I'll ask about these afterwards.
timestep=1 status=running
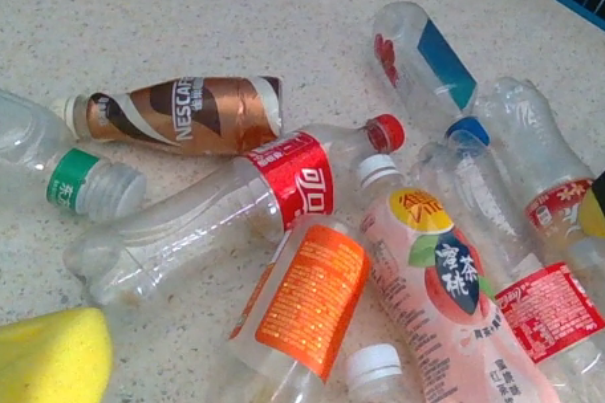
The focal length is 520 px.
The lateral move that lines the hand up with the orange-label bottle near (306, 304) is 2.8 cm to the left.
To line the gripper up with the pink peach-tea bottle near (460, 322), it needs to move 5.5 cm to the right.
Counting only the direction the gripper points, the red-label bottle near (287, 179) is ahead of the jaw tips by 21.1 cm.
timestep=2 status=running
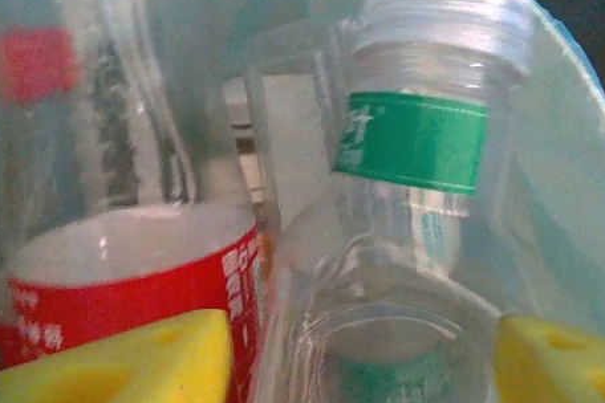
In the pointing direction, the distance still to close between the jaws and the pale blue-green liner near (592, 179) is 5.3 cm.
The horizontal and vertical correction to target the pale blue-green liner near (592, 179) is 6.2 cm to the right and 0.3 cm up.
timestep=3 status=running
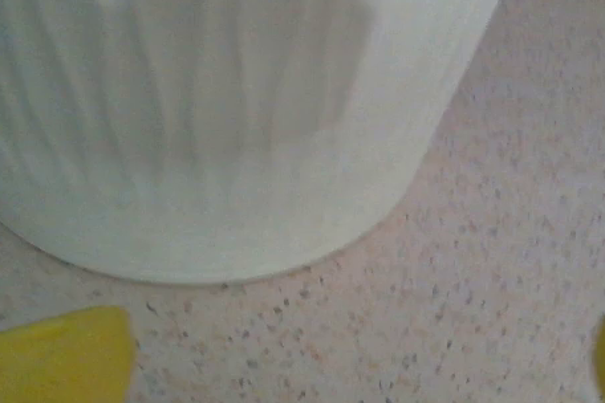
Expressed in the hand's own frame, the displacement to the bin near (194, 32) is 3.7 cm to the left, 4.4 cm up and 4.5 cm forward.
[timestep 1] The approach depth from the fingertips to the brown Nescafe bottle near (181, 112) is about 25.8 cm.
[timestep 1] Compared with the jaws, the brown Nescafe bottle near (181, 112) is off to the left.
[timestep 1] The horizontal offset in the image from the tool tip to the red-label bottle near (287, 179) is 4.6 cm to the left.
